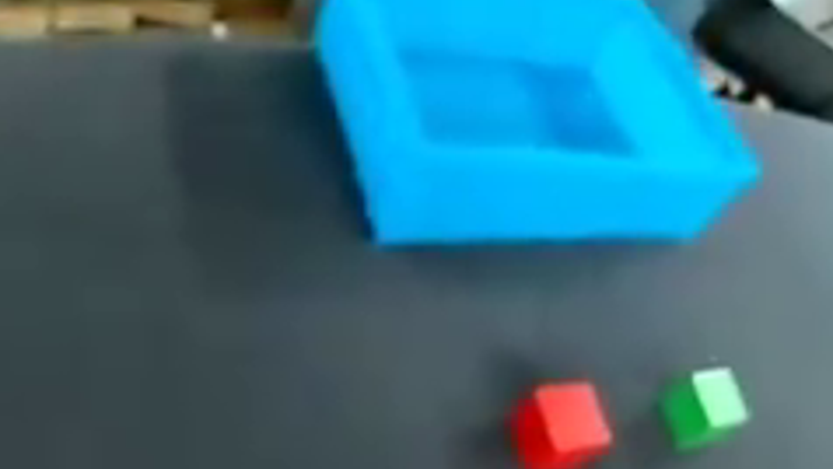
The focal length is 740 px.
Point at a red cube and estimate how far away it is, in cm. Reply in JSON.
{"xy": [561, 428], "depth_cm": 30.4}
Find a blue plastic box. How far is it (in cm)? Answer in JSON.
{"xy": [516, 103], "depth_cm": 45.2}
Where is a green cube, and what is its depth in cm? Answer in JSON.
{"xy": [701, 404], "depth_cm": 33.4}
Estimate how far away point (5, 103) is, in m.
0.35
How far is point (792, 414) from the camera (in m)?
0.39
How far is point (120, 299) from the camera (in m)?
0.31
